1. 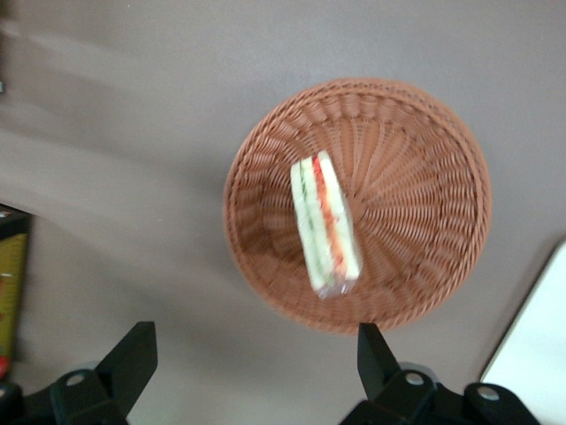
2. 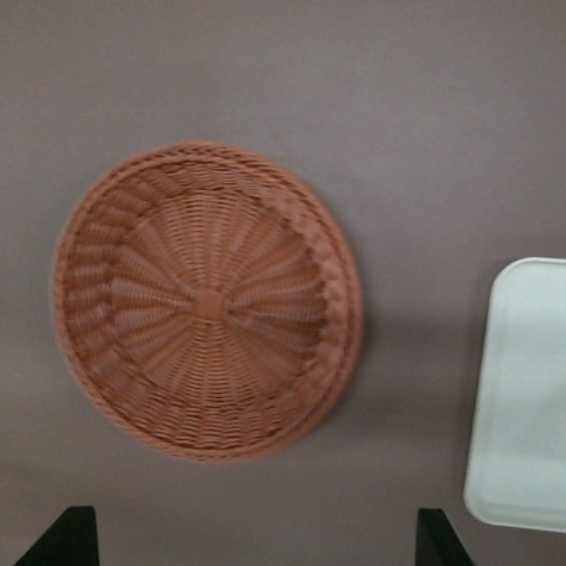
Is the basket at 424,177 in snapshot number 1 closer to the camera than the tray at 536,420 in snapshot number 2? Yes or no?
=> yes
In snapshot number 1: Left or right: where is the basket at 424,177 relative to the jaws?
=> right
